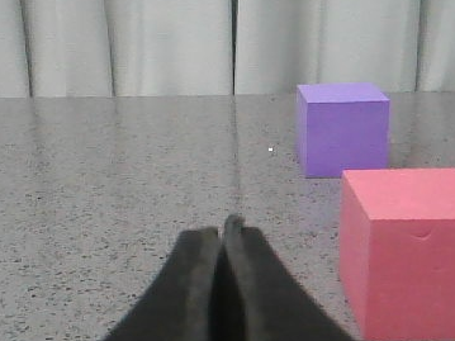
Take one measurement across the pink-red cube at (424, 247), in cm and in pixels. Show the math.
Real size ~ 8.1 cm
Edges: (424, 169), (424, 340)
Size in the image = 340 - 169 = 171 px
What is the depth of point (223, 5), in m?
0.704
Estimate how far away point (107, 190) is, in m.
0.457
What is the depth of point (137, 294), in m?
0.320
